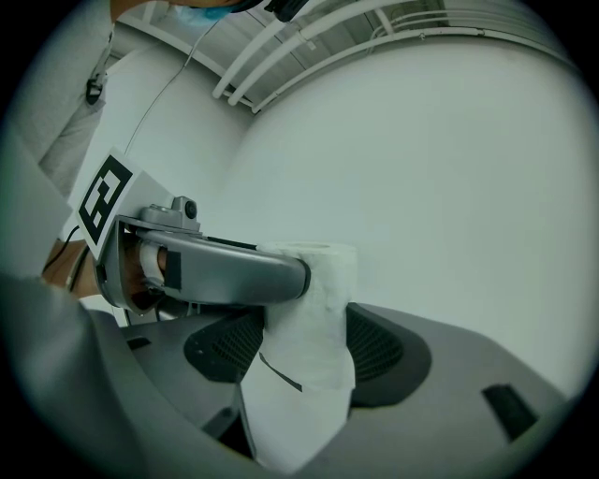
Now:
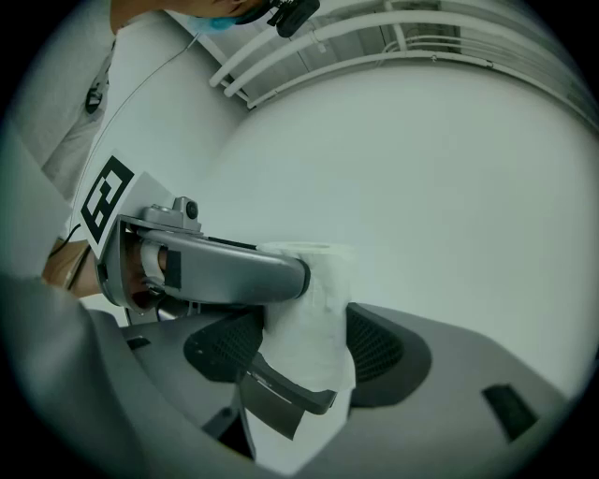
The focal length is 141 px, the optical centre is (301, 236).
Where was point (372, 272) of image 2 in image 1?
[366, 247]
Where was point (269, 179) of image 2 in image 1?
[279, 178]
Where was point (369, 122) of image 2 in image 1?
[362, 113]
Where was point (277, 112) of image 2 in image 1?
[281, 114]
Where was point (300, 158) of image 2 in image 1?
[304, 156]
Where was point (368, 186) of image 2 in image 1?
[361, 174]
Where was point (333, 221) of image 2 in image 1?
[334, 208]
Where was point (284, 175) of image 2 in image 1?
[292, 173]
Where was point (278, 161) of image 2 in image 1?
[286, 161]
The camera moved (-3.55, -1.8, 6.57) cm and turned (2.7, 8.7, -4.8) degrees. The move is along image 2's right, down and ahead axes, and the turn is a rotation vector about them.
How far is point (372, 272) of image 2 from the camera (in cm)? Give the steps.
In image 1: (366, 247)
Lens distortion: too large to triangulate
Depth by eye ≈ 22.9 cm
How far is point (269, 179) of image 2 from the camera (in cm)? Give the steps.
In image 1: (279, 178)
Lens distortion: small
With the camera's turn undone = (279, 178) rotated by (-2.7, -8.7, 4.8) degrees = (262, 181)
Disparity in x = 262 - 269 = -7 px, too small to triangulate
Depth by eye ≈ 45.6 cm
